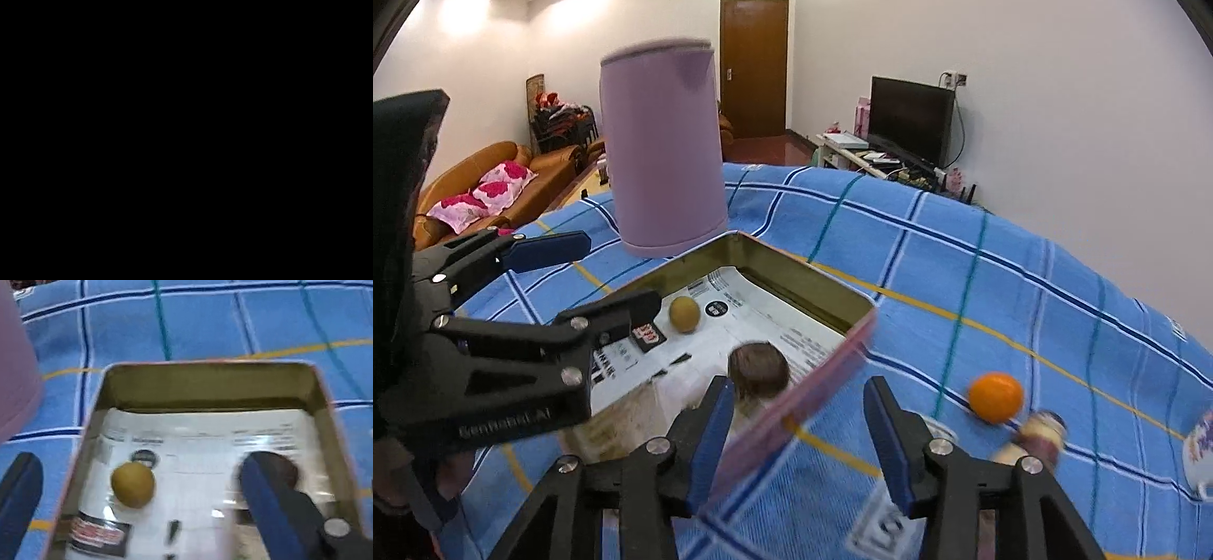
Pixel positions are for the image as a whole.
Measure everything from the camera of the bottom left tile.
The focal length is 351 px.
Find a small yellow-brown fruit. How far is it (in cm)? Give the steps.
Position in the image: (133, 484)
Endpoints: (116, 467), (150, 500)
Size in the image = √((150 − 116)² + (500 − 467)²) = 47 px
True size ≈ 2.8 cm
Depth = focal length × true size ÷ size in the image = 351 × 2.8 ÷ 47 = 20.9 cm
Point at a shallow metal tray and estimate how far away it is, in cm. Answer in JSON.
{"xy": [211, 378], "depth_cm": 24.2}
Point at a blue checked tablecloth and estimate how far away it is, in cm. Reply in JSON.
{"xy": [209, 307], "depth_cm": 33.4}
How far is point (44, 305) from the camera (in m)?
0.362
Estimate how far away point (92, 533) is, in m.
0.183
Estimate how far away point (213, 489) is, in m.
0.206
